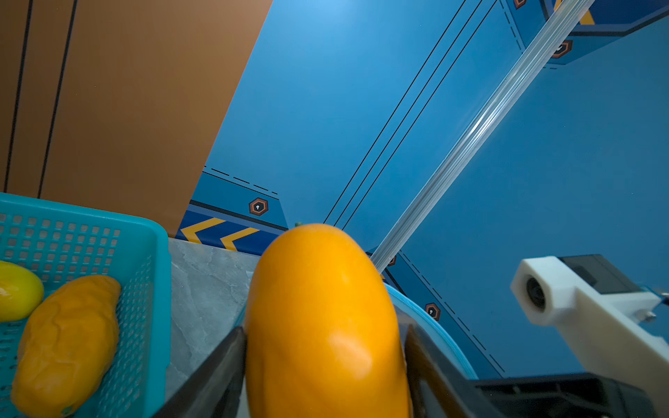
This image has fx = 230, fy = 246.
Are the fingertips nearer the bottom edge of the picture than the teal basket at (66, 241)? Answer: Yes.
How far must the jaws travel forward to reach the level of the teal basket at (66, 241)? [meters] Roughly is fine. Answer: 0.18 meters ahead.
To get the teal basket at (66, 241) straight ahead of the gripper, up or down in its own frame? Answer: It's down in the gripper's frame.
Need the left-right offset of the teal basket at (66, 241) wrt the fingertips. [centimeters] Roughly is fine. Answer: Maybe 32 centimeters left.
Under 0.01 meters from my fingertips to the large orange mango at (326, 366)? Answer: No
